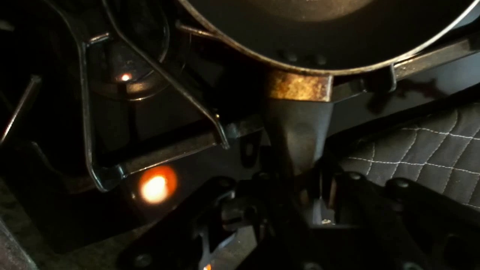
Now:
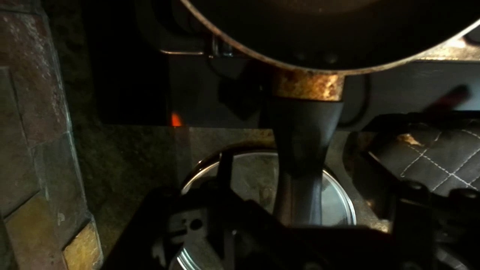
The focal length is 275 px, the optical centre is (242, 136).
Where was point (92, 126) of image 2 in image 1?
[52, 258]
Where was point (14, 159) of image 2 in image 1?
out of view
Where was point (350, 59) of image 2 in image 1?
moved
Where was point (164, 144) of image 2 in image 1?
[117, 249]
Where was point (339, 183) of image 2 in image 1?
hidden
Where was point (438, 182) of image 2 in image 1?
hidden
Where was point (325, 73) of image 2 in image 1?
moved
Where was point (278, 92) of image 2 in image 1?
moved
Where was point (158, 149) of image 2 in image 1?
[115, 255]
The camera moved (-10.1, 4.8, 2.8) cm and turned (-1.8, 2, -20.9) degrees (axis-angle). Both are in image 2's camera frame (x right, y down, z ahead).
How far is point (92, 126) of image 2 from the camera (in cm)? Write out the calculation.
Same point in image 1: (52, 258)
Lens distortion: small
With the camera's turn undone = (52, 258) rotated by (1.8, -2, 20.9) degrees = (9, 173)
Shift in x = 9 − 92 = -83 px
Pixels from centre = 9 − 242 = -233 px
Depth = (focal length × move right − pixels from centre × move ahead) / shift = (275 × (-10.1) − (-233) × 2.8) / (-83) = (-2777.5 − (-652.4)) / (-83) = -2125.1 / (-83) = 25.6 cm
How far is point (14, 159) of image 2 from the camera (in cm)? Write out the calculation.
Same point in image 1: out of view, so can't triangulate
Depth by eye ≈ 20.0 cm
